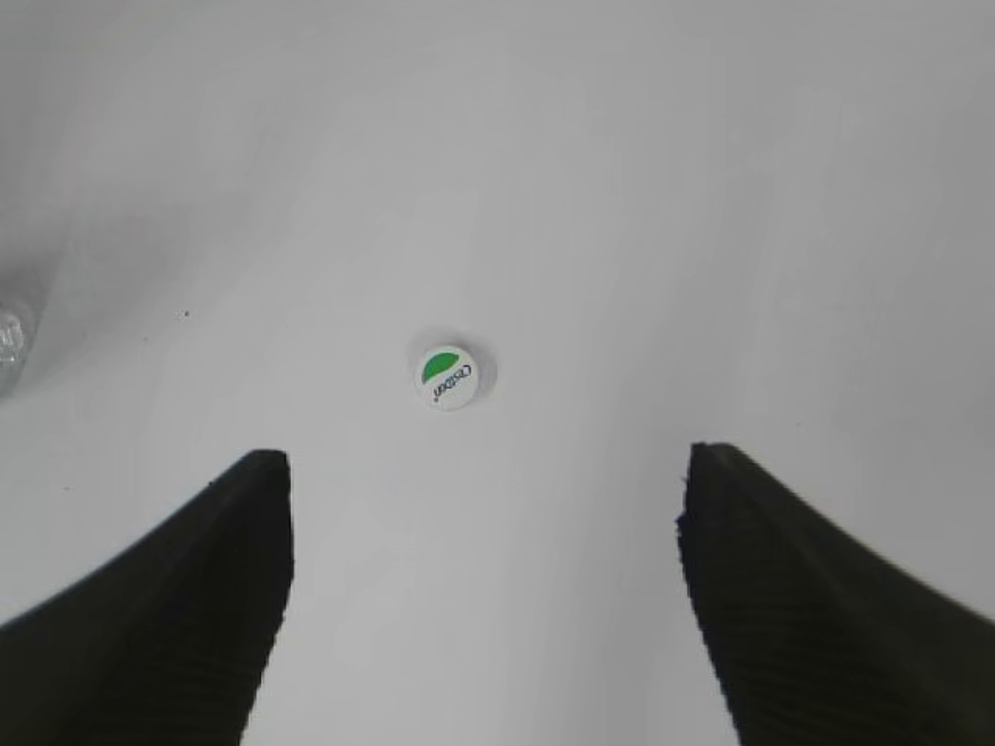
From the camera's view, a person staring at the cap near <448, 375> hears 'look at the bottle near <10, 333>'. Which way do they turn, left or right?
=> left
If the picture were rotated 270 degrees clockwise, would the bottle near <10, 333> appear below or above the cap near <448, 375>?
=> below
